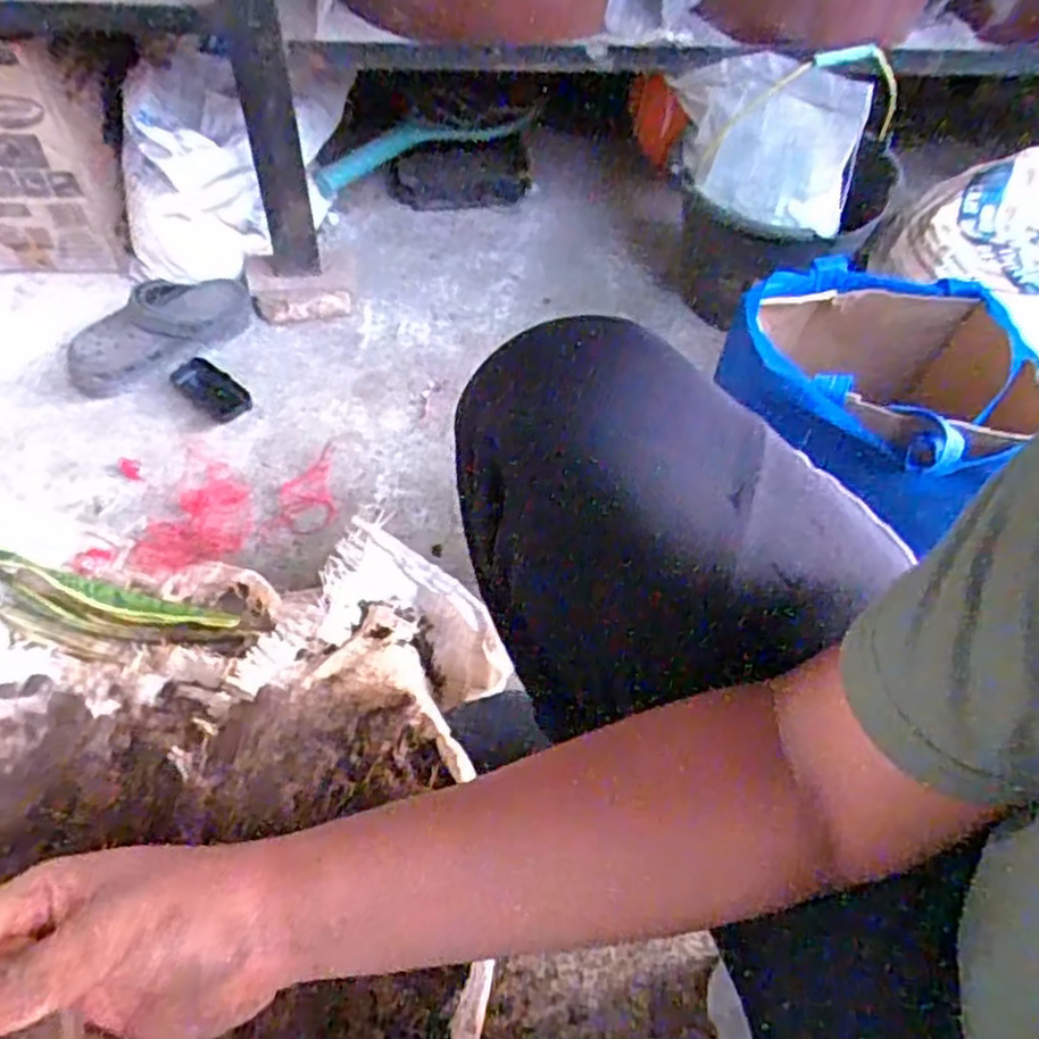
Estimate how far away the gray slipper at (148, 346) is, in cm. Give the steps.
Edges: (67, 371), (246, 287)
Actual span parallel to the image plane ≈ 24.4 cm
Span in the image = √((246 - 67)² + (371 - 287)²) = 198 px
Focal length ≈ 820 px
Distance = focal length × actual span / span in the image = 820 × 24.4 / 198 = 101.1 cm
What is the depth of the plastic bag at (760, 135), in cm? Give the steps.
Edges: (670, 83), (873, 85)
Actual span parallel to the image plane ≈ 22.8 cm
Span in the image = √((873 - 670)² + (85 - 83)²) = 203 px
Distance = focal length × actual span / span in the image = 820 × 22.8 / 203 = 92.1 cm
